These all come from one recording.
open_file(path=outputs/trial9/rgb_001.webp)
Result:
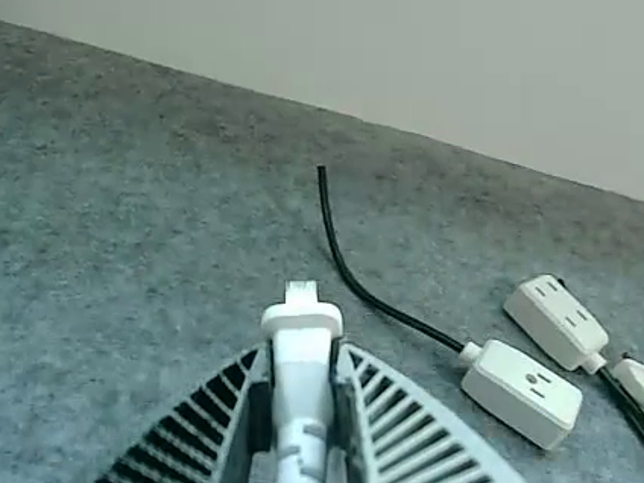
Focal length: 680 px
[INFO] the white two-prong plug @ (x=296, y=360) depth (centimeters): 12.7
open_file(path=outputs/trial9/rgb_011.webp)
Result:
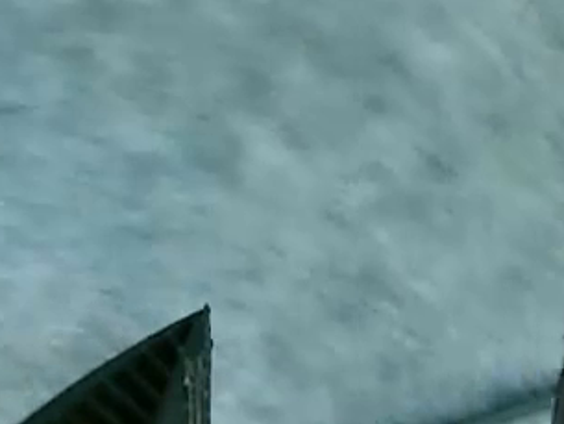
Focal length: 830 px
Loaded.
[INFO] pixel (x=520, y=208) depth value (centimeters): 14.6
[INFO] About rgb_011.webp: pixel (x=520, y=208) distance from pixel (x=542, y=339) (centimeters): 2.4
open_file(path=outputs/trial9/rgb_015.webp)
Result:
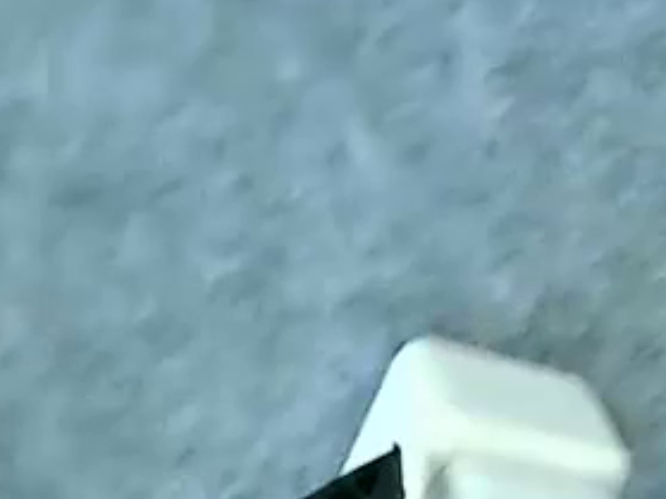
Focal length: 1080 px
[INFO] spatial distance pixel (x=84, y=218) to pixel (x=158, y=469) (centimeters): 4.0
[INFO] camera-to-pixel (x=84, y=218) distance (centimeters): 14.8
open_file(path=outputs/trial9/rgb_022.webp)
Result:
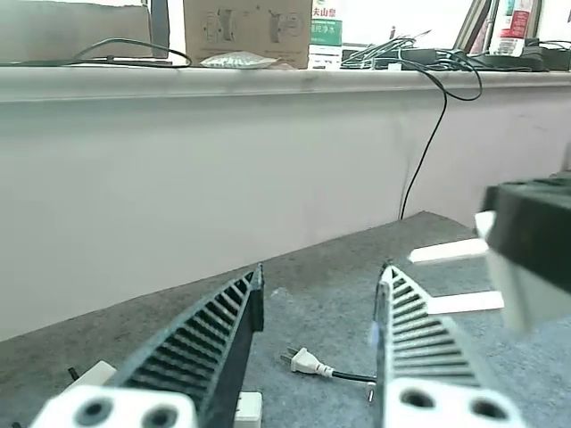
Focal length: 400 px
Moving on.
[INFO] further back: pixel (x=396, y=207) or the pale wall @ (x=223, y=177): pixel (x=396, y=207)
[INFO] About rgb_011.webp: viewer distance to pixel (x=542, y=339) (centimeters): 14.8
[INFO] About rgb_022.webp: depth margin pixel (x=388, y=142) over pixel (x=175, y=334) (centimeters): 58.4
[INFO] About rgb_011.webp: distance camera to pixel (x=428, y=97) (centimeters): 14.1
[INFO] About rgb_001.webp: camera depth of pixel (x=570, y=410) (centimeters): 30.9
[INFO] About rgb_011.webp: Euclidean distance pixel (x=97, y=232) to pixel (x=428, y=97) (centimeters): 5.9
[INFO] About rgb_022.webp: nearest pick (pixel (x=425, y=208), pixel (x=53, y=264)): pixel (x=53, y=264)
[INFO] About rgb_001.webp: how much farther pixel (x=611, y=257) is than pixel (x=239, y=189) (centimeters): 8.3
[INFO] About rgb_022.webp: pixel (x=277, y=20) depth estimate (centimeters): 51.8
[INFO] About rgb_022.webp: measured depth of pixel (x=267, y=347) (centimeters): 44.5
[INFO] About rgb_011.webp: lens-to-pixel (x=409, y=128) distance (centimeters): 14.0
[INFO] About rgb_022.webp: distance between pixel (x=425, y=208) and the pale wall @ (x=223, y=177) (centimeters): 43.2
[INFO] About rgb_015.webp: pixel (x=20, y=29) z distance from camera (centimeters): 13.8
